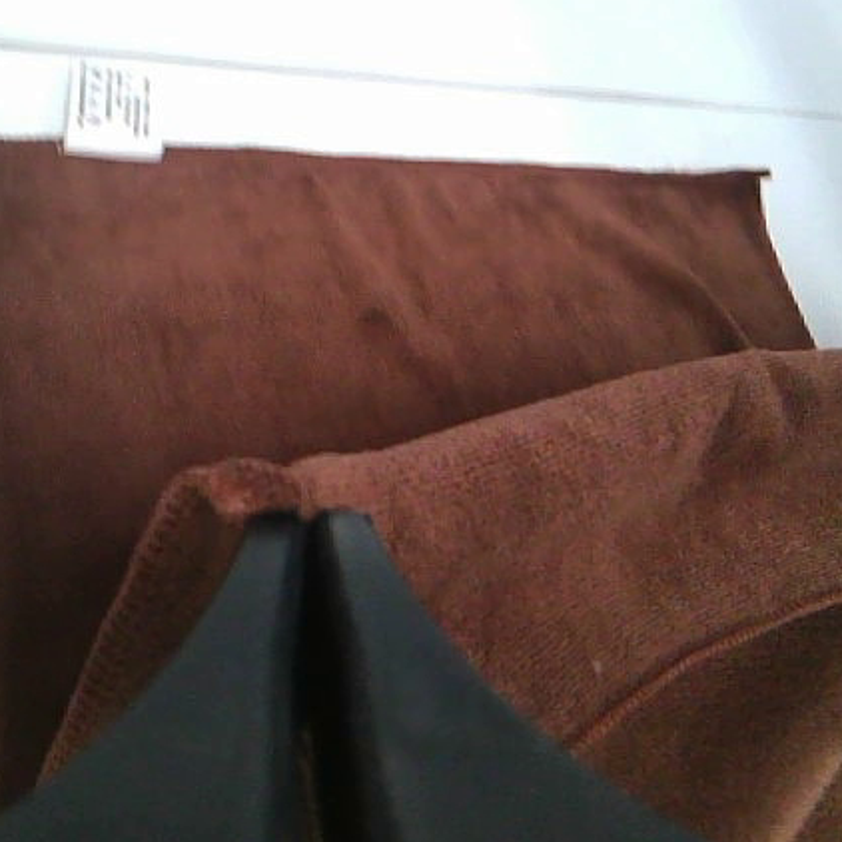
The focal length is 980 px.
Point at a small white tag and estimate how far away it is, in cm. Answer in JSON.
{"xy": [110, 92], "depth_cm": 28.5}
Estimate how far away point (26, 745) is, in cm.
20.6
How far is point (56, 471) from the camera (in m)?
0.23
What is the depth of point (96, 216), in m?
0.27
